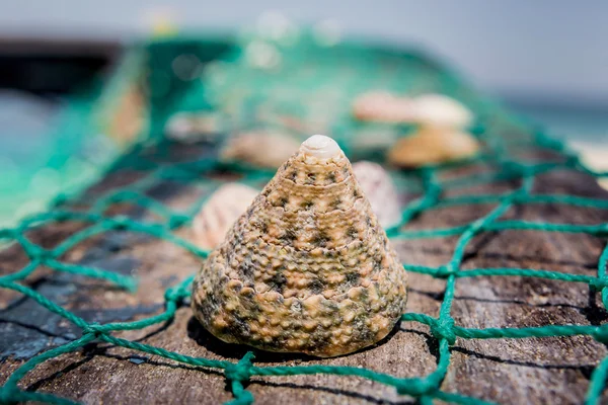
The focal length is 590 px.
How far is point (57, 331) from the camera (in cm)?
14.7
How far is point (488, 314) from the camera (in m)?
0.14
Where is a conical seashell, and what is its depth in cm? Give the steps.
Pixel: (304, 263)
Opposite edges: (249, 344), (357, 182)
Apparent size = √((357 - 249)² + (344 - 182)²) = 195 px
Real size ≈ 4.2 cm
Distance = focal length × real size / apparent size = 590 × 4.2 / 195 = 12.7 cm
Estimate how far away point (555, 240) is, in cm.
17.1
